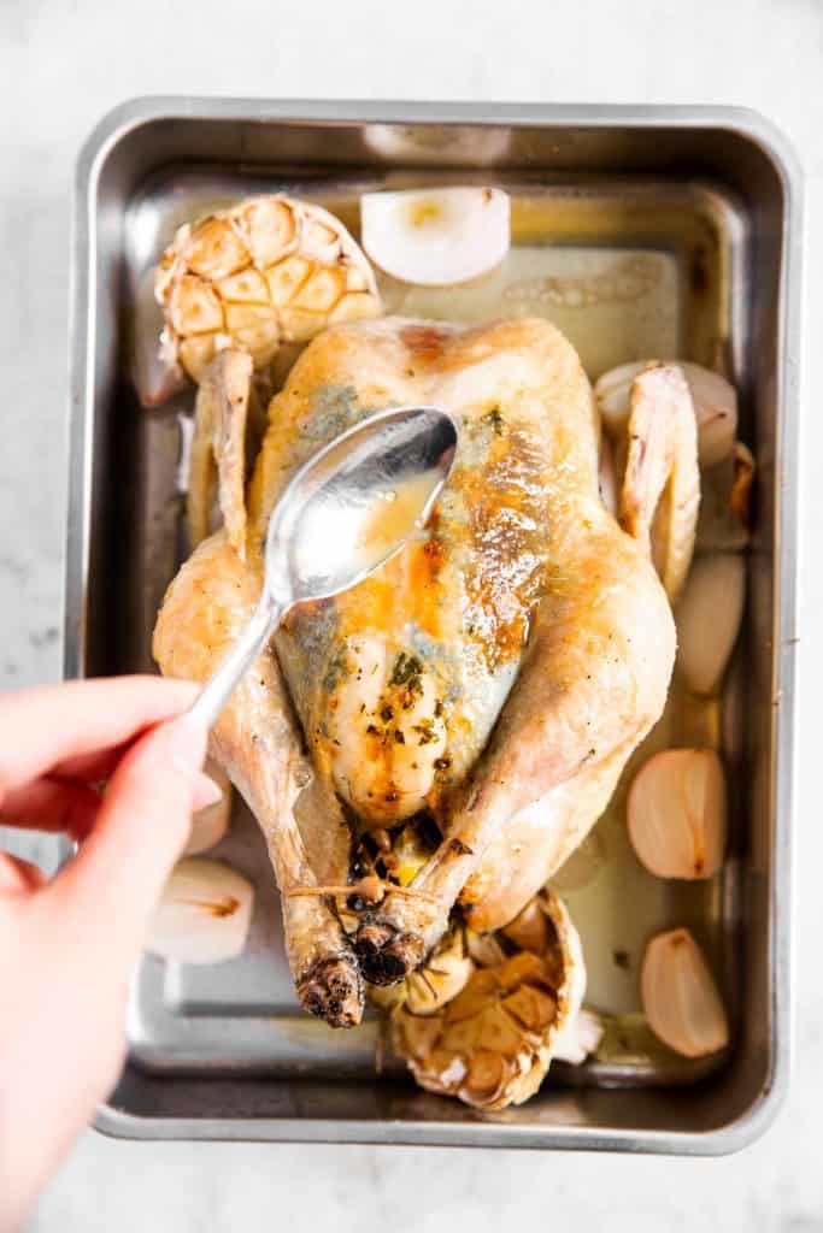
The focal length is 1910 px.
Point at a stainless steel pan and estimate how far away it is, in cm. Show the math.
Pixel: (621, 299)
Opposite edges: (451, 106), (480, 1142)
Apparent span = √((480 - 451)² + (1142 - 106)²) = 1036 px
Physical span ≈ 37.8 cm
Distance = focal length · physical span / apparent span = 1910 · 37.8 / 1036 = 69.7 cm
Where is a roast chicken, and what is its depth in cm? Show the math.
Pixel: (435, 638)
Opposite edges: (342, 1024), (519, 318)
Apparent span = √((519 - 342)² + (1024 - 318)²) = 728 px
Physical span ≈ 23.0 cm
Distance = focal length · physical span / apparent span = 1910 · 23.0 / 728 = 60.3 cm
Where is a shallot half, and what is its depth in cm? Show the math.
Pixel: (710, 619)
Opposite edges: (698, 694), (721, 553)
Apparent span = √((721 - 698)² + (694 - 553)²) = 143 px
Physical span ≈ 5.2 cm
Distance = focal length · physical span / apparent span = 1910 · 5.2 / 143 = 69.5 cm
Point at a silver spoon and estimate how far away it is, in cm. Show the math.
Pixel: (340, 523)
Opposite edges: (192, 713), (435, 409)
Apparent span = √((435 - 192)² + (713 - 409)²) = 389 px
Physical span ≈ 12.6 cm
Distance = focal length · physical span / apparent span = 1910 · 12.6 / 389 = 61.9 cm
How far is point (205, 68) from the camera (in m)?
0.720
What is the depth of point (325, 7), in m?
0.721
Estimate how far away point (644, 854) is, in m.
0.694
